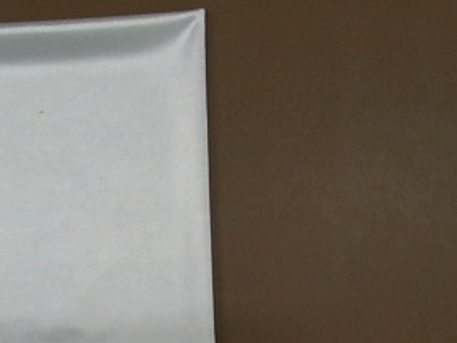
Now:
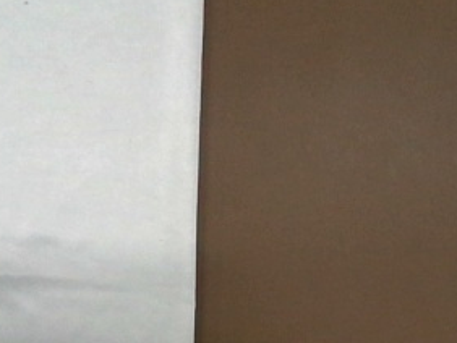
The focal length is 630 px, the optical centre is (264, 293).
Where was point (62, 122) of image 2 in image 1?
[79, 219]
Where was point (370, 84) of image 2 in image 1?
[371, 160]
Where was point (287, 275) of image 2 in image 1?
out of view
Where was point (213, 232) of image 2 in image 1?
[229, 313]
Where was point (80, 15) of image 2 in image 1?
[91, 119]
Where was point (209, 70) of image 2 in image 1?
[216, 159]
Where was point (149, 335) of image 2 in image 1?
out of view
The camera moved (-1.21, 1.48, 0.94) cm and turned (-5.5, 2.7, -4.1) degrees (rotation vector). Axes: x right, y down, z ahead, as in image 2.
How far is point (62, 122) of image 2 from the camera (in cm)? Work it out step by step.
Same point in image 1: (79, 219)
Lens distortion: small
Without the rotation = (79, 219) rotated by (5.5, -2.7, 4.1) degrees = (51, 141)
Parallax in y = 141 − 122 = 19 px
Pixels from centre = 141 − 293 = -152 px
Depth = (focal length × move down − pixels from centre × move ahead) / parallax = (630 × 1.48 − (-152) × 0.94) / 19 = (932.4 − (-142.88)) / 19 = 1075.28 / 19 = 56.6 cm
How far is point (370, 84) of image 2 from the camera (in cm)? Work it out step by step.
Same point in image 1: (371, 160)
Lens distortion: small
Without the rotation = (371, 160) rotated by (5.5, -2.7, 4.1) degrees = (354, 104)
Parallax in y = 104 − 84 = 20 px
Pixels from centre = 104 − 293 = -189 px
Depth = (focal length × move down − pixels from centre × move ahead) / parallax = (630 × 1.48 − (-189) × 0.94) / 20 = (932.4 − (-177.66)) / 20 = 1110.06 / 20 = 55.5 cm
